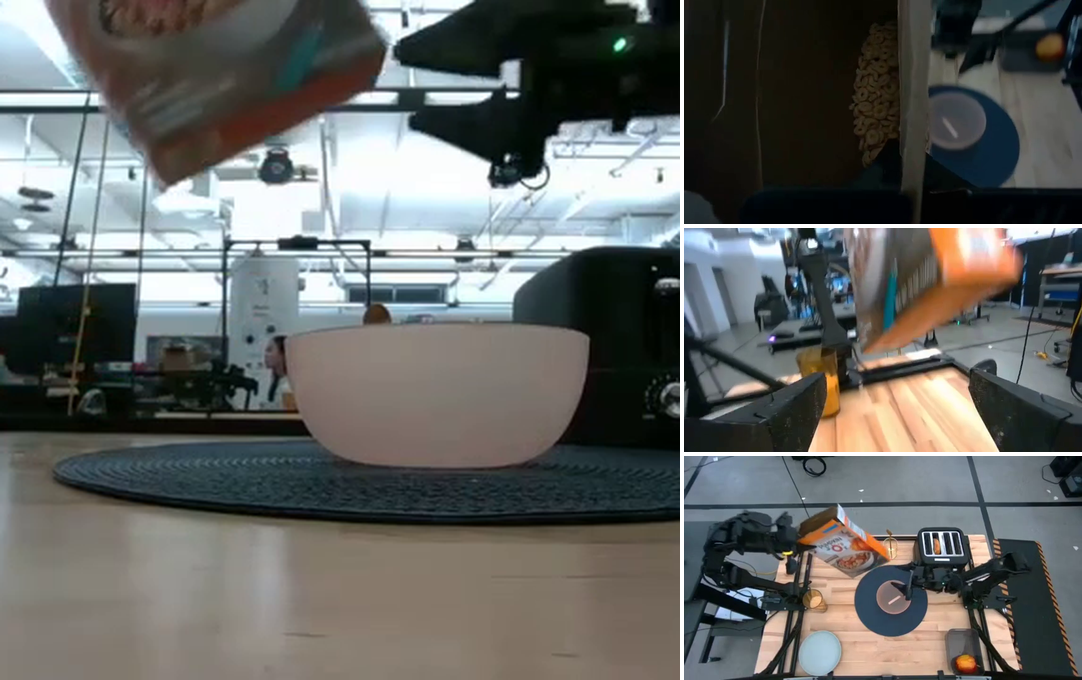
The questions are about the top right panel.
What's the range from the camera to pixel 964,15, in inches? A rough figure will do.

16 inches, roughly.

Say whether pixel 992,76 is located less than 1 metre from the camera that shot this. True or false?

True

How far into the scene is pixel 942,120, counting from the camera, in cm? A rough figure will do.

It's roughly 61 centimetres from the lens.

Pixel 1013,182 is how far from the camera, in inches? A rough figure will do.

About 20 inches from the camera.

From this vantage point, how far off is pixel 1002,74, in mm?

About 707 millimetres from the camera.

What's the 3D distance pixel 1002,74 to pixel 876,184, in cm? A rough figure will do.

Just about 79 centimetres.

